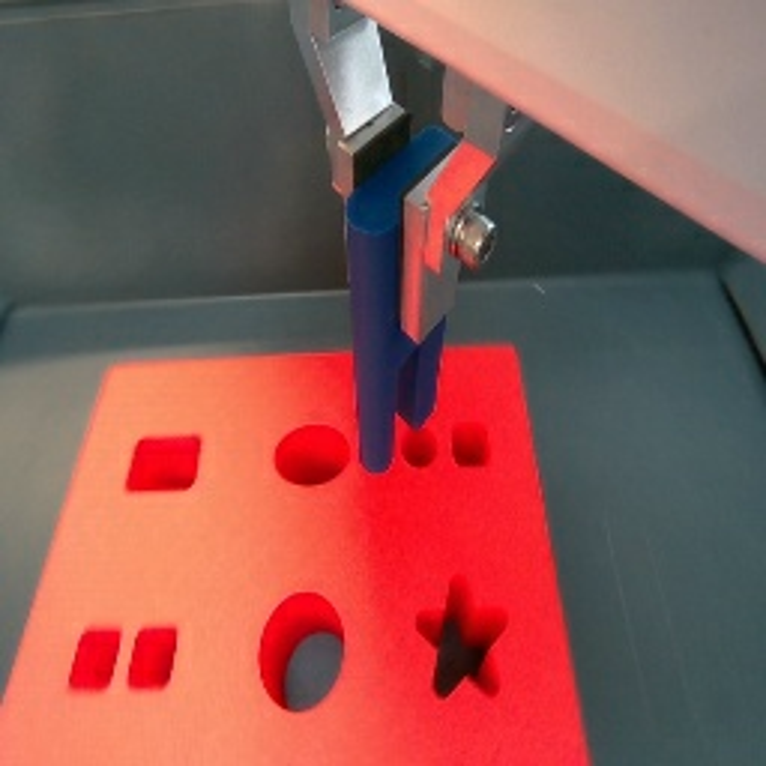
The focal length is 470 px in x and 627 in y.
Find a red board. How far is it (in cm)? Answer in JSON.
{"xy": [219, 516], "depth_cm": 21.9}
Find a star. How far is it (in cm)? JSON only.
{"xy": [465, 635], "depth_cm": 20.9}
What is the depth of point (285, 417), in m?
0.242
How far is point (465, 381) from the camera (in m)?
0.247
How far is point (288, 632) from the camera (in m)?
0.220
